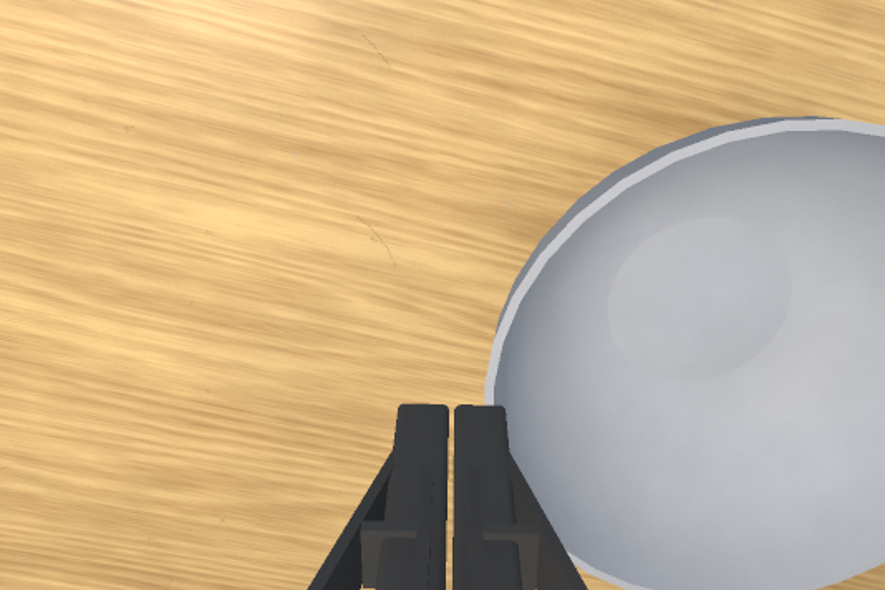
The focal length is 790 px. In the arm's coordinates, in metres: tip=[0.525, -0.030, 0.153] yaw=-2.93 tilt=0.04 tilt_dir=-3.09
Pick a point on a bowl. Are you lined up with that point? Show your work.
Bowl: at (771, 357)
Where the gripper would land: (435, 141)
Offset right in the image ≈ 0.136 m
Offset up in the image ≈ -0.087 m
Image right, in the arm's axes = (cos(yaw), sin(yaw)) = (cos(-2.93), sin(-2.93)) = (-0.978, -0.210)
Image up, in the arm's axes = (-sin(yaw), cos(yaw)) = (0.210, -0.978)
Move = offset right * image right + offset up * image up = 0.136 * (-0.978, -0.210) + (-0.087) * (0.210, -0.978) = (-0.151, 0.057) m
Goal = tip + move = (0.525, -0.030) + (-0.151, 0.057) = (0.374, 0.027) m
Length of the move = sqrt((-0.151)^2 + 0.057^2) = 0.161 m
Lined up (within 0.02 m)? 0.161 >= 0.02, so no
